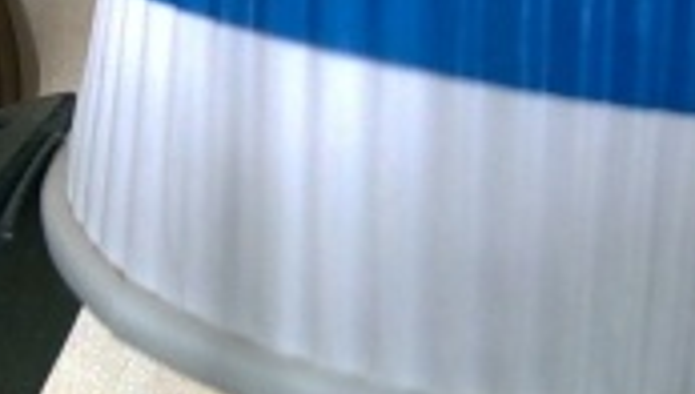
nearer the camera? point (66, 70) or point (620, 90)
(a) point (620, 90)
(b) point (66, 70)
a

Which one is farther, camera-wise: point (86, 14) or the cup at (476, 10)?
(a) point (86, 14)
(b) the cup at (476, 10)
a

Could you estimate how far point (2, 50) is from the camera?
(a) 4.3 in
(b) 9.2 in
(c) 2.9 in
(d) 6.3 in
d

How long would a straight line from point (620, 90) to the cup at (476, 10) be? I need it in inches.
0.4 in.

depth of point (692, 307)
(a) 6.3 in
(b) 3.7 in
(c) 2.2 in
c

